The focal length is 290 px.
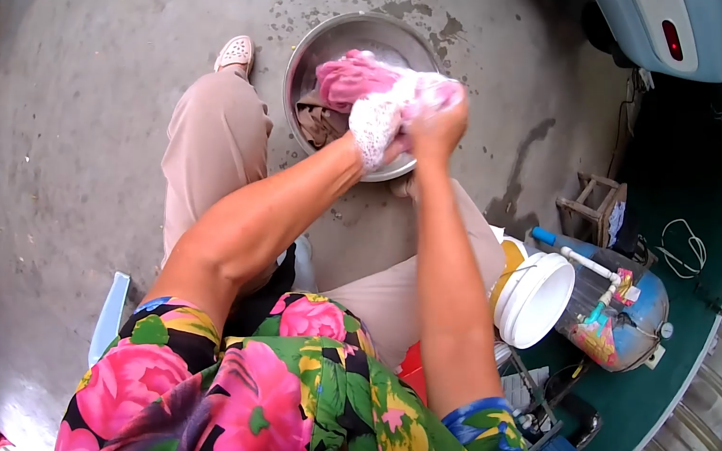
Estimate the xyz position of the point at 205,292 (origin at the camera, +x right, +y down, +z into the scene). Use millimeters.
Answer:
(-121, 53, 202)

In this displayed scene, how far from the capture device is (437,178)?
1.025 ft

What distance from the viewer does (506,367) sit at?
3.836ft

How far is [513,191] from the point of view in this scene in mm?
1000

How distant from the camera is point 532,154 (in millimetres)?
993

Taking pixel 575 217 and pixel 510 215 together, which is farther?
pixel 575 217

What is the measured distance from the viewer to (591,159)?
117.2 cm

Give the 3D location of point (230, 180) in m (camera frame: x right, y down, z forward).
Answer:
(-0.124, -0.043, 0.258)

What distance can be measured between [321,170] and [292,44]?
47.2cm

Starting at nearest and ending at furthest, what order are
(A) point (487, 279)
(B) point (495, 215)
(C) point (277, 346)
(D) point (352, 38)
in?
(C) point (277, 346) < (A) point (487, 279) < (D) point (352, 38) < (B) point (495, 215)

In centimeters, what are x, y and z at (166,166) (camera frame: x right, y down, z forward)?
(-19.3, -5.9, 24.1)

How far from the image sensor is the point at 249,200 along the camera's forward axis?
25.8 centimetres

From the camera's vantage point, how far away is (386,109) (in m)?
0.298

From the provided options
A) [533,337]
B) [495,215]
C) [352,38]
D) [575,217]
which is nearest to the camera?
[352,38]

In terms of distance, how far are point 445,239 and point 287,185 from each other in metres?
0.175

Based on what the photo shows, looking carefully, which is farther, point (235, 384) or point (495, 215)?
point (495, 215)

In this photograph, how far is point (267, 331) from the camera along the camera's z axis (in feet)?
1.012

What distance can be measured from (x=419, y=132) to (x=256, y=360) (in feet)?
0.907

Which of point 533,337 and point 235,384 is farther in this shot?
point 533,337

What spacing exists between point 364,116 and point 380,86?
0.051 meters

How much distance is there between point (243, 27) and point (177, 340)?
0.654 m

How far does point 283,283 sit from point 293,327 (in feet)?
0.269

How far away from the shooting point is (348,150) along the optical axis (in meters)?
0.300
